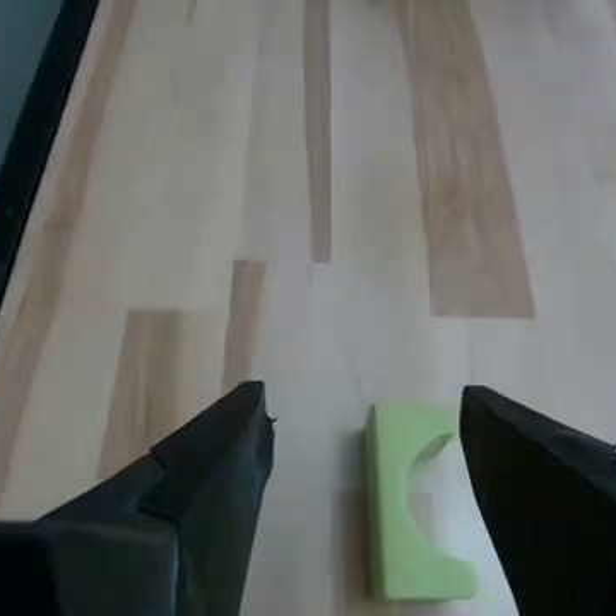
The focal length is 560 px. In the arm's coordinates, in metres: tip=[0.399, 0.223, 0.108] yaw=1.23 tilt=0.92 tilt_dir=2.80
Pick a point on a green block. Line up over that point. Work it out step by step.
Green block: at (418, 574)
Going straight down, the gripper lands at: (347, 517)
Gap right in the picture: about 0.019 m
Gap up in the picture: about -0.022 m
Picture right, in the arm's axes = (cos(yaw), sin(yaw)) = (cos(1.23), sin(1.23)) = (0.334, 0.942)
Picture up, in the arm's axes = (-sin(yaw), cos(yaw)) = (-0.942, 0.334)
Move = gap right * picture right + gap up * picture up = 0.019 * (0.334, 0.942) + (-0.022) * (-0.942, 0.334) = (0.027, 0.011) m
Target = tip + move = (0.399, 0.223) + (0.027, 0.011) = (0.426, 0.234) m
Distance to move = sqrt(0.027^2 + 0.011^2) = 0.029 m
Lined up before the move (within 0.02 m)? 0.029 >= 0.02, so no
